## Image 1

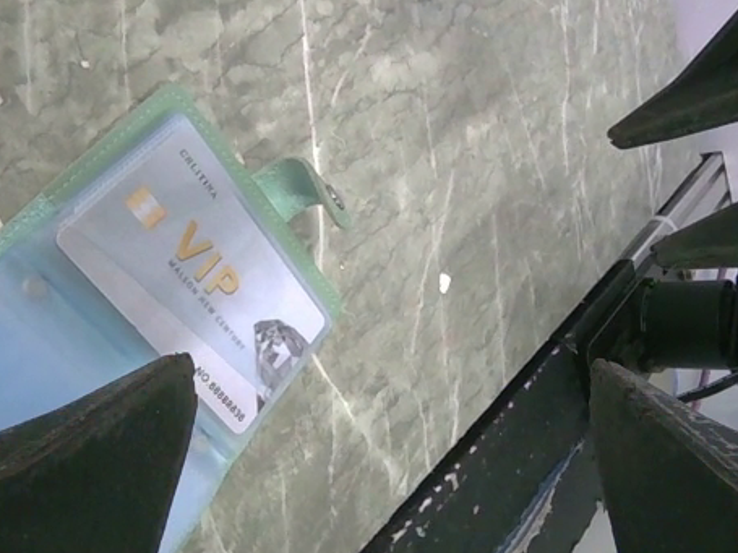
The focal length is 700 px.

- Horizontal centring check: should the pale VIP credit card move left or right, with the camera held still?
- right
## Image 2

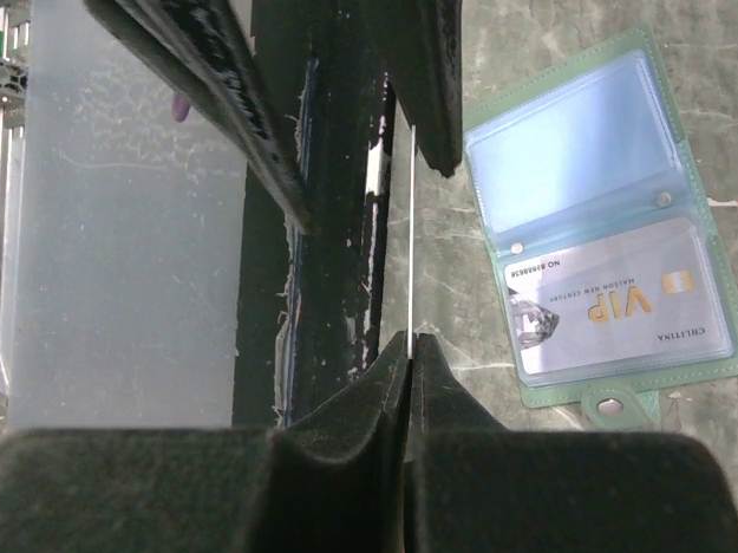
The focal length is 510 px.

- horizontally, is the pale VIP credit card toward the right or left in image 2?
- right
